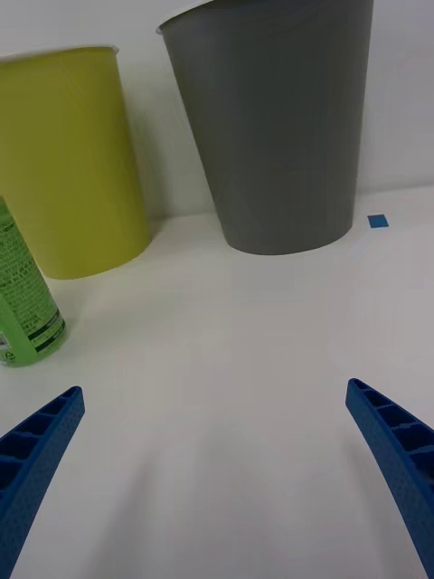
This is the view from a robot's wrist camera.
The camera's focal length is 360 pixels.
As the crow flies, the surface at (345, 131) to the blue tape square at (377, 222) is 5 inches.
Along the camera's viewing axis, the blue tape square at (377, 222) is 16 inches out.
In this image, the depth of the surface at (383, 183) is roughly 19 inches.
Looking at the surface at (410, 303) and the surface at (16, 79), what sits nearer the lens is the surface at (410, 303).
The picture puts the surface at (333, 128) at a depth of 13 inches.
